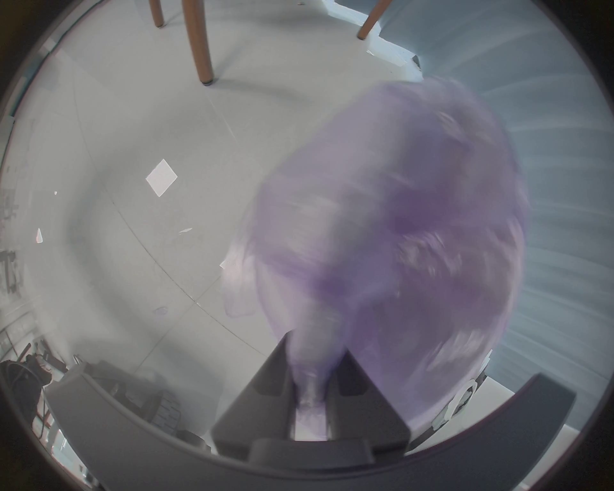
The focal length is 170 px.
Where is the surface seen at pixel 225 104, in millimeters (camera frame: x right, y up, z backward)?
(-141, 246, -213)

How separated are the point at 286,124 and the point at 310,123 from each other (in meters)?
0.043

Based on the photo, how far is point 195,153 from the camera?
0.217 metres

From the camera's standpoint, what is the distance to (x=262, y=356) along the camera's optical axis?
0.295 m

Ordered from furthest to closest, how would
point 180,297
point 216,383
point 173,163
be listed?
1. point 216,383
2. point 180,297
3. point 173,163

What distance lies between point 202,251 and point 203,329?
15.0 centimetres

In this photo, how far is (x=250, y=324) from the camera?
280mm

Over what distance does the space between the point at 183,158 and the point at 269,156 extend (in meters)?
0.145

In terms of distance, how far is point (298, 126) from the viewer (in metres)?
0.250

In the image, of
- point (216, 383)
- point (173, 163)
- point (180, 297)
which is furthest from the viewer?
point (216, 383)

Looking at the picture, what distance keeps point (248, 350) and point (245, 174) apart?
0.325 metres

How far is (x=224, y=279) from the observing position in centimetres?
26.0

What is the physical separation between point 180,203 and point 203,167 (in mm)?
70

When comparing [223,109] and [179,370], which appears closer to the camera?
[223,109]

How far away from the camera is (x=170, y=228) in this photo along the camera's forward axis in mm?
226

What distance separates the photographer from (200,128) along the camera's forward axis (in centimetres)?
21.2

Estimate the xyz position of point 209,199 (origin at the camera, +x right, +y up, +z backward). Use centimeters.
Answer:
(-15.6, 7.5, -23.6)

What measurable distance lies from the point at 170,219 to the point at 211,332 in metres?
0.215

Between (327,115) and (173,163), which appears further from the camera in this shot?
(327,115)

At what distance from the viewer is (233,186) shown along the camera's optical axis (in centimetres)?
24.3

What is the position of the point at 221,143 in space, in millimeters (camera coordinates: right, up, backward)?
(-140, 168, -225)

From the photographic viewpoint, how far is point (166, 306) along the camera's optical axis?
0.237 metres

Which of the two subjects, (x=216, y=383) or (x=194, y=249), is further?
(x=216, y=383)
